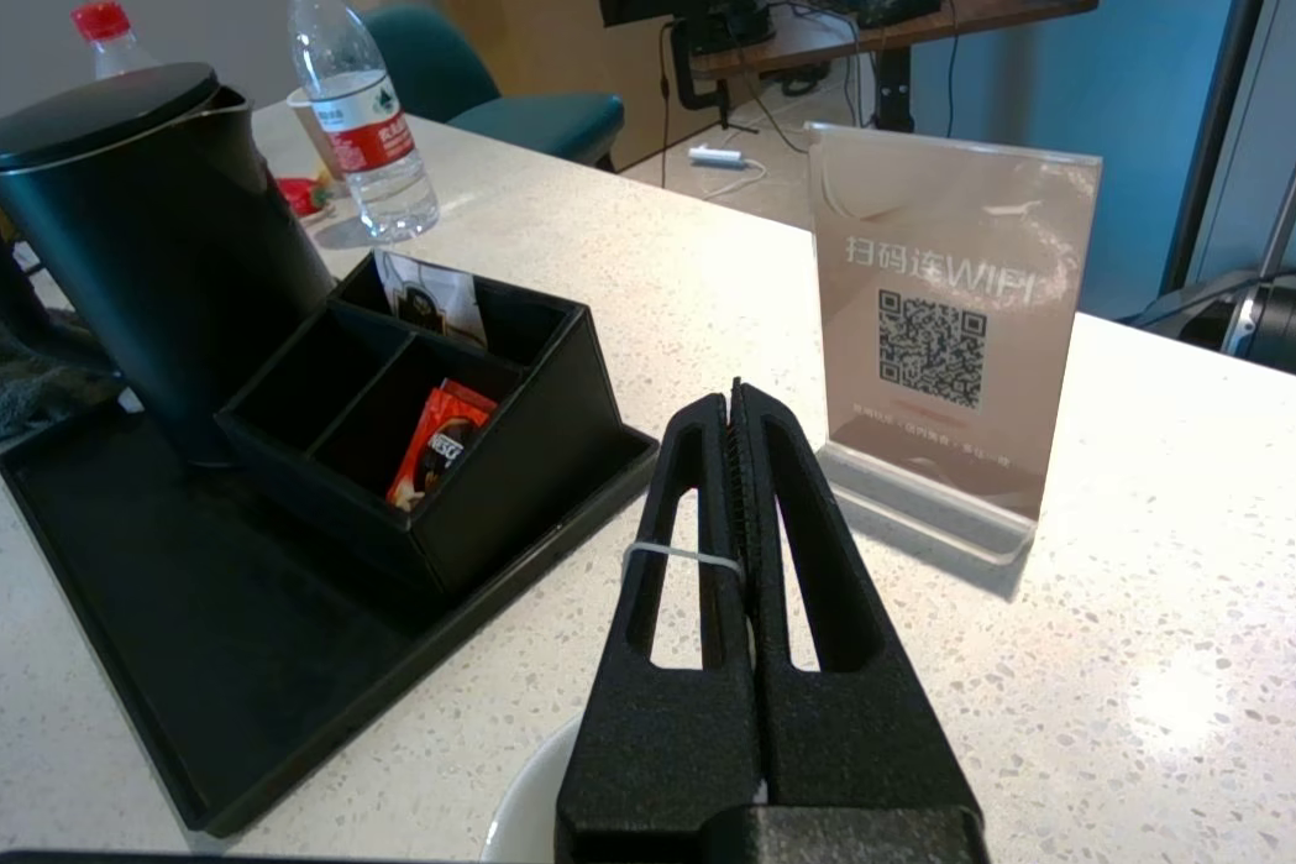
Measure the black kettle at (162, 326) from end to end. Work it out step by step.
True span ≈ 21.0 cm
Edges: (54, 96), (226, 463)
Span in the image = sqrt((226 - 54)^2 + (463 - 96)^2) = 405 px
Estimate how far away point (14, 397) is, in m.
0.524
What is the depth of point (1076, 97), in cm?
132.9
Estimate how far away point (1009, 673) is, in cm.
28.4
